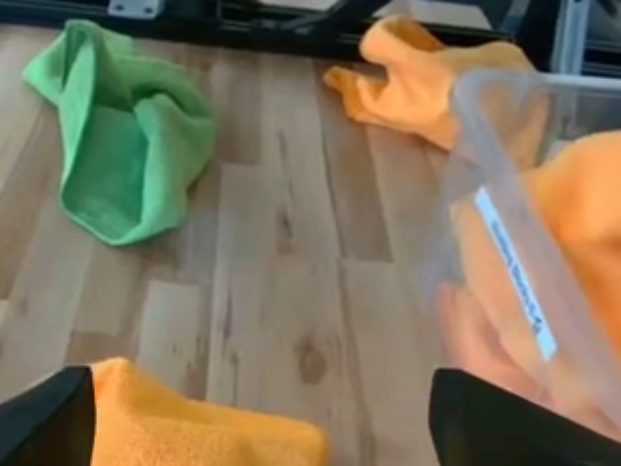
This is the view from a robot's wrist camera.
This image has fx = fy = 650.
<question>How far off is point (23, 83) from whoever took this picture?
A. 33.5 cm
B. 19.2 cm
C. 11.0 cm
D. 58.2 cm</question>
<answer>D</answer>
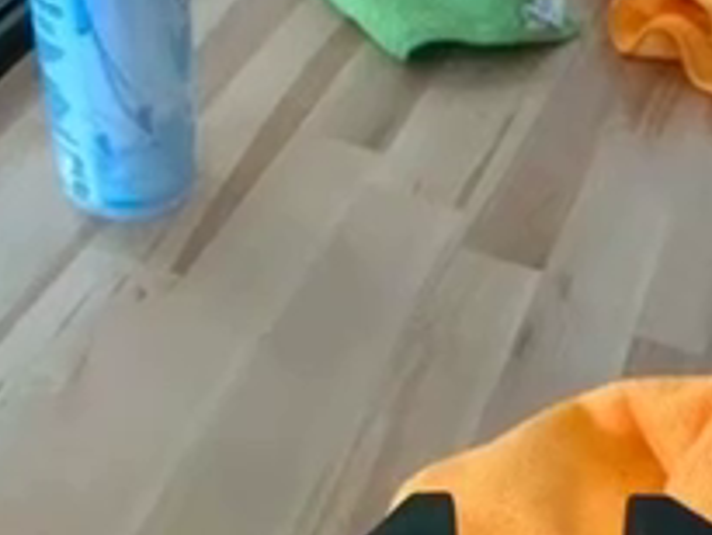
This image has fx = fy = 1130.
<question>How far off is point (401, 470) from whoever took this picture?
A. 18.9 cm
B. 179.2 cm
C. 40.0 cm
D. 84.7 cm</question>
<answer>C</answer>
